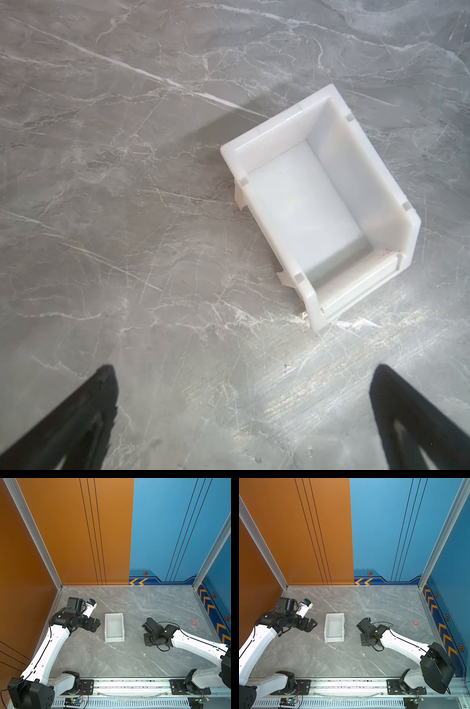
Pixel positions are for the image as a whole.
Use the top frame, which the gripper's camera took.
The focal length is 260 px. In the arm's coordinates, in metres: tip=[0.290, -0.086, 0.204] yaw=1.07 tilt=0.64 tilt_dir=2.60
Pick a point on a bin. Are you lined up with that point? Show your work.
Bin: pixel (276, 122)
Going straight down, the gripper lands at: (239, 315)
Offset right in the image ≈ 0.032 m
Offset up in the image ≈ 0.161 m
Image right, in the arm's axes = (cos(yaw), sin(yaw)) = (cos(1.07), sin(1.07)) = (0.480, 0.877)
Image up, in the arm's axes = (-sin(yaw), cos(yaw)) = (-0.877, 0.480)
Move = offset right * image right + offset up * image up = 0.032 * (0.480, 0.877) + 0.161 * (-0.877, 0.480) = (-0.126, 0.105) m
Target = tip + move = (0.290, -0.086) + (-0.126, 0.105) = (0.164, 0.019) m
Length of the move = sqrt((-0.126)^2 + 0.105^2) = 0.164 m
Lined up (within 0.02 m)? 0.164 >= 0.02, so no
